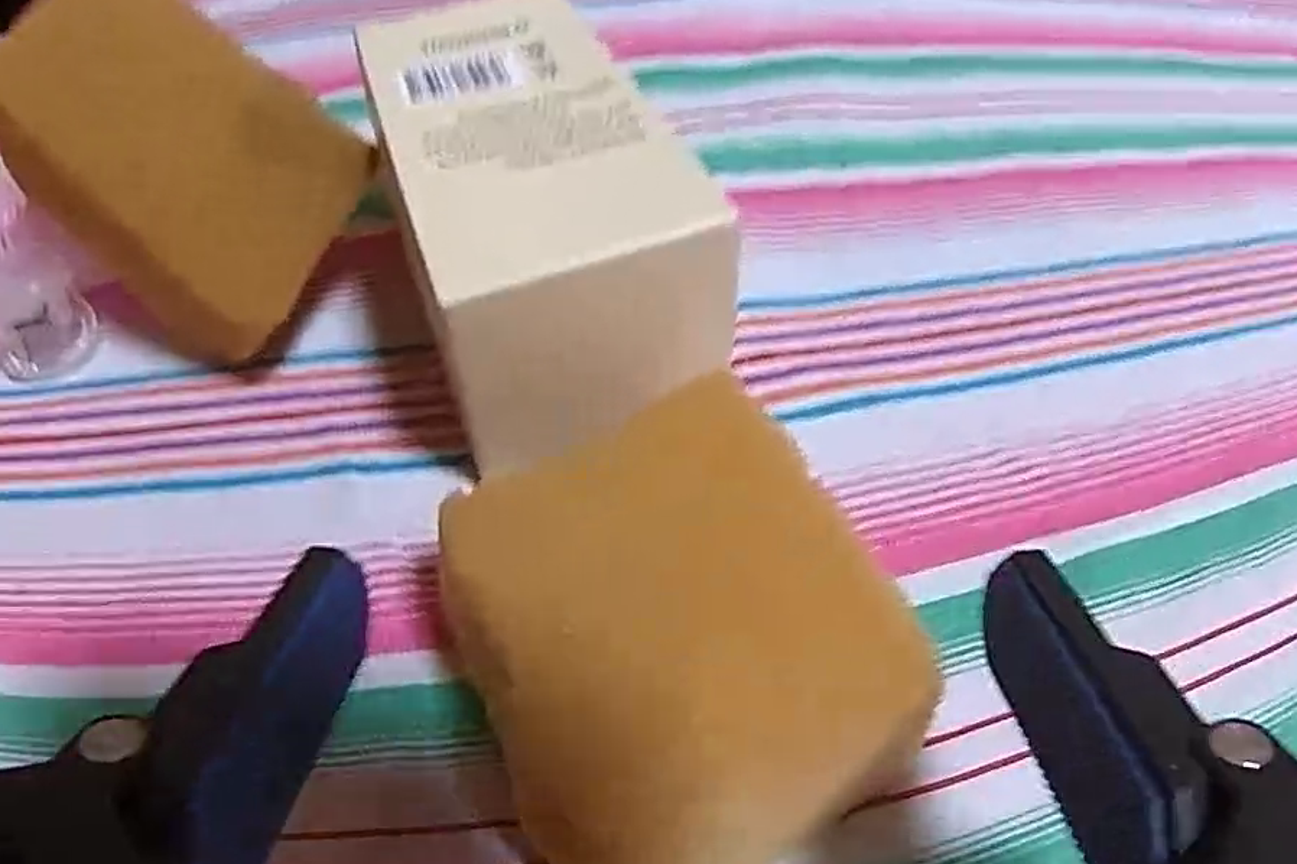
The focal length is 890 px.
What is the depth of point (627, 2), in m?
0.302
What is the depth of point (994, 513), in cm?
16.2
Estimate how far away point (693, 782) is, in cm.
9.5
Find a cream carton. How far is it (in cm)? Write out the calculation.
Position in the image: (558, 227)
Edges: (412, 257), (701, 163)
Size in the image = sqrt((701 - 412)**2 + (257 - 163)**2) = 304 px
Real size ~ 5.1 cm
Depth = focal length * real size / size in the image = 890 * 5.1 / 304 = 14.9 cm
